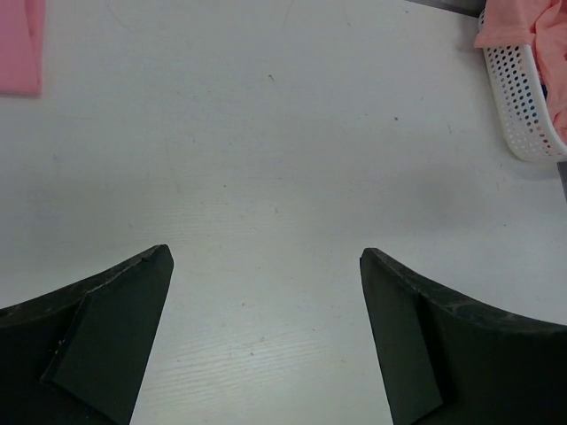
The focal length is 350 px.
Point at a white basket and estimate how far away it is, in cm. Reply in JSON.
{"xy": [532, 137], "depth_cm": 56.8}
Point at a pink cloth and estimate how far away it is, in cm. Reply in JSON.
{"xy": [22, 17], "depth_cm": 35.4}
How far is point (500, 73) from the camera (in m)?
0.600
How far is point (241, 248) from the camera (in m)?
0.405
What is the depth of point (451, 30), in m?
0.618
